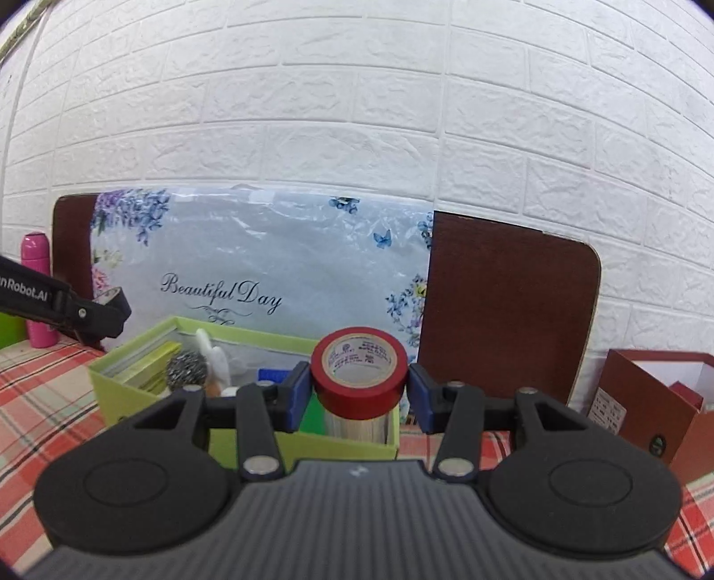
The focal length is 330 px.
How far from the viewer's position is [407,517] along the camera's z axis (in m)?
0.044

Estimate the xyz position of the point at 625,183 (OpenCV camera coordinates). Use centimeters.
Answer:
(33.7, -13.5, 30.1)

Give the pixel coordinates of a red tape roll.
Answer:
(359, 377)

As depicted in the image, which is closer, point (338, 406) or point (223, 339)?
point (338, 406)

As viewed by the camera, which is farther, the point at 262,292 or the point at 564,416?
the point at 262,292

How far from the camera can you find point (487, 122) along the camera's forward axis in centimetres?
31.6

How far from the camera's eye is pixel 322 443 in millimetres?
199

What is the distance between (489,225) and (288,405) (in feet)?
0.952

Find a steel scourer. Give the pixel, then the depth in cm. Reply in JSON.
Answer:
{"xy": [186, 368], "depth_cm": 26.8}

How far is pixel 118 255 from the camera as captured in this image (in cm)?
37.3

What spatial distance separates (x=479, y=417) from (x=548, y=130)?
369 millimetres

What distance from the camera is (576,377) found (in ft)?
1.087

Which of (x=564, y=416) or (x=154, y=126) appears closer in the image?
(x=564, y=416)

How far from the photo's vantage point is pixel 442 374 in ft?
1.158

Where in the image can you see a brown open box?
(647, 402)

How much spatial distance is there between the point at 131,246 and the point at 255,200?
0.197 meters

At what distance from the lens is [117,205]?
14.40 inches

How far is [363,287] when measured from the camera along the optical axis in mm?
344

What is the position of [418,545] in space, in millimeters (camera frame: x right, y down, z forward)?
(9, 38, 38)

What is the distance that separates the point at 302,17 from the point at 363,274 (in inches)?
13.32
